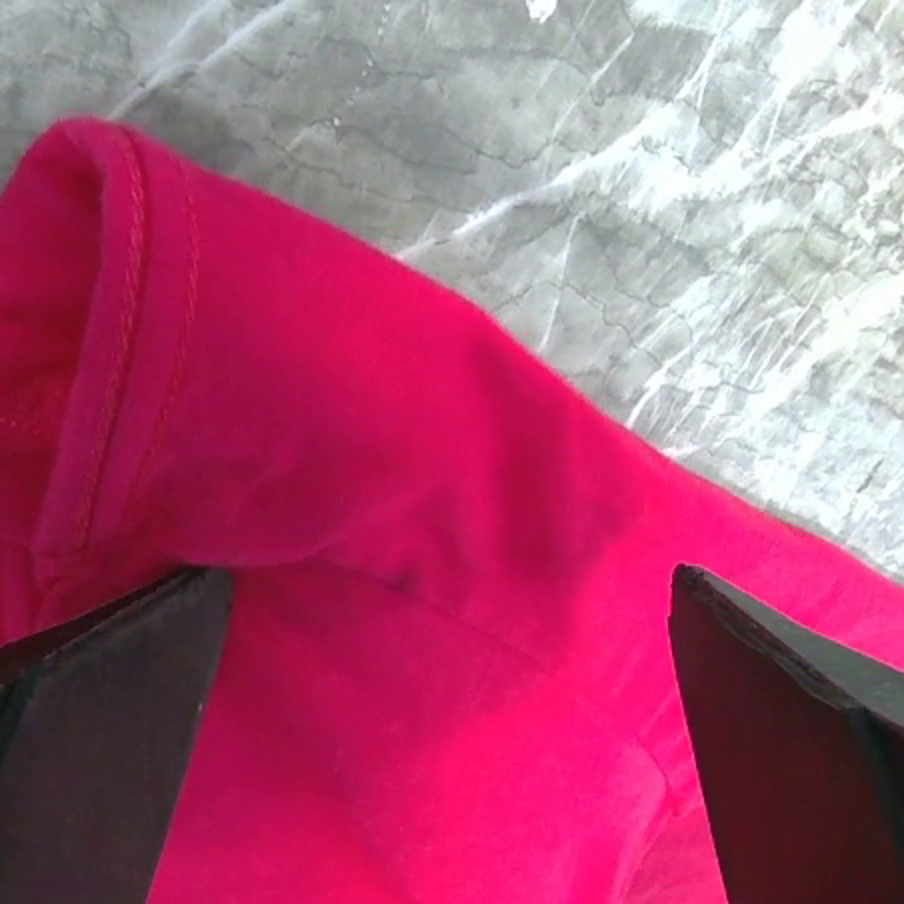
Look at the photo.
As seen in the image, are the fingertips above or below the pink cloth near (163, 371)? below
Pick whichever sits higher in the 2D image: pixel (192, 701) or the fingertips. the fingertips
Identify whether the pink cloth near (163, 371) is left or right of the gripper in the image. left
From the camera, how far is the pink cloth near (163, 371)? approx. 0.124 m
